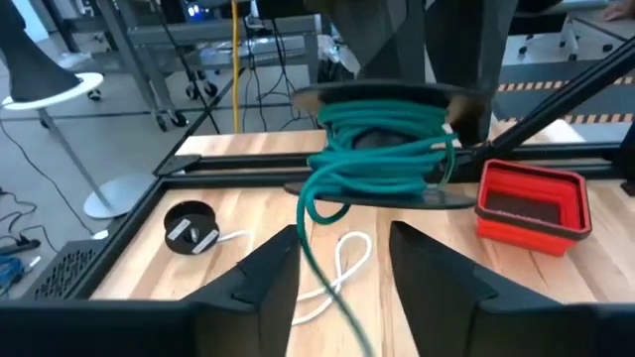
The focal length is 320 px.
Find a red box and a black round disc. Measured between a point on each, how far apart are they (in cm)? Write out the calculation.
Red box: pixel (532, 204), depth ~ 42.2 cm
Black round disc: pixel (192, 233), depth ~ 41.8 cm
Gap across the image ~ 44.8 cm
Depth gap = 42.2 - 41.8 = 0.4 cm
Straight-line distance = sqrt(gap across the image**2 + depth gap**2) = sqrt(44.8**2 + 0.4**2) = 44.8 cm
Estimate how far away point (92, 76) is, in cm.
153.5
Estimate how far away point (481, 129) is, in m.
0.114
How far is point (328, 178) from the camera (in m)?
0.096
